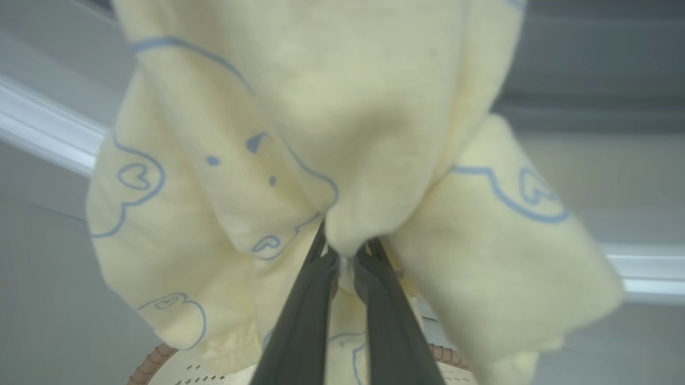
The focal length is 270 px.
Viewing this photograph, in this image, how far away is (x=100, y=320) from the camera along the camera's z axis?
28.4 cm

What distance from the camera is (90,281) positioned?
0.29 meters

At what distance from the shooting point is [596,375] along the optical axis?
306mm

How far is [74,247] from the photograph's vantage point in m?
0.30

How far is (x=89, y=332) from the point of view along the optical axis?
0.28 m

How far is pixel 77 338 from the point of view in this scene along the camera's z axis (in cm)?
27.4

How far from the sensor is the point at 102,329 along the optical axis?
0.930ft

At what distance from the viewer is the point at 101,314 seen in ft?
0.94

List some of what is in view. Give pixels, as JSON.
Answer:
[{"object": "clothes", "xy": [325, 128]}]
